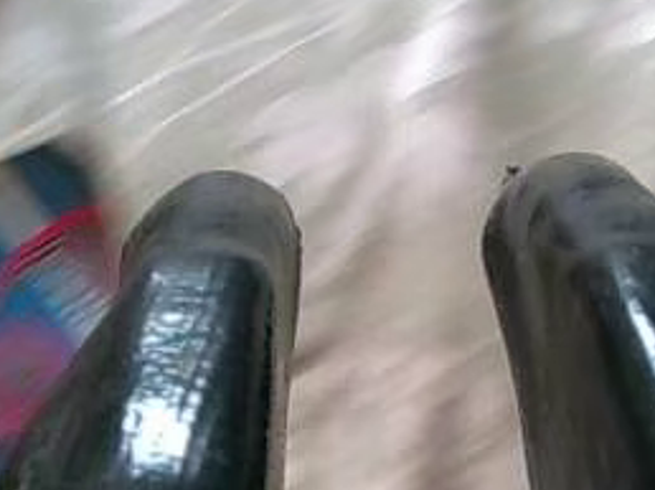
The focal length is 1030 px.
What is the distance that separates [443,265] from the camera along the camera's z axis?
224 millimetres

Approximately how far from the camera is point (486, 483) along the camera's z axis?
193 mm

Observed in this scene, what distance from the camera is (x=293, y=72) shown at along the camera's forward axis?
26.8cm

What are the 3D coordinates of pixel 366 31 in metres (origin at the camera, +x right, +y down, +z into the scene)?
(0.010, -0.056, 0.273)

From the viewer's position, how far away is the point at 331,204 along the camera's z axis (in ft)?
0.784

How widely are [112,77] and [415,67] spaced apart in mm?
79

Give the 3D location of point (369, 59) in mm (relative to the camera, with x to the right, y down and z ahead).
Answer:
(11, -47, 267)

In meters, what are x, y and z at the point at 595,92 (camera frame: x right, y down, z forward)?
(0.066, -0.037, 0.252)

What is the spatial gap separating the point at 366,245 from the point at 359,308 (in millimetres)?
17

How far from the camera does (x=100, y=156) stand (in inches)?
10.11

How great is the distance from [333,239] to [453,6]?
3.25 inches

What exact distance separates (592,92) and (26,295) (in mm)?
142

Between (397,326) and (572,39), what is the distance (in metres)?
0.098

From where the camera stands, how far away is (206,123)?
260mm

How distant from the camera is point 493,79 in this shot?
257 millimetres

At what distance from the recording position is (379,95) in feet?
0.848

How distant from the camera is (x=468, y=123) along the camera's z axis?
249 millimetres

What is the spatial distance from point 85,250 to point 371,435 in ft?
0.244
